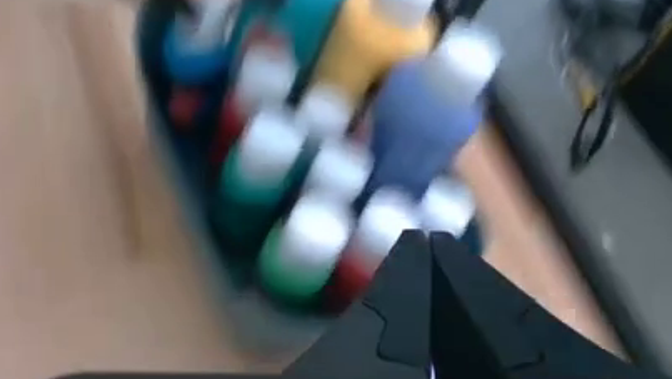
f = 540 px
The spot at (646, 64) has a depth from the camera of 216.4 centimeters.
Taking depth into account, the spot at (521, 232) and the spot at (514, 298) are 36.8 centimeters apart.
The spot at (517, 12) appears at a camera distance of 245.0 centimeters.
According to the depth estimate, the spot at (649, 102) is 217.8 centimeters from the camera.
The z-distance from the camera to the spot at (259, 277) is 26.0 centimeters.
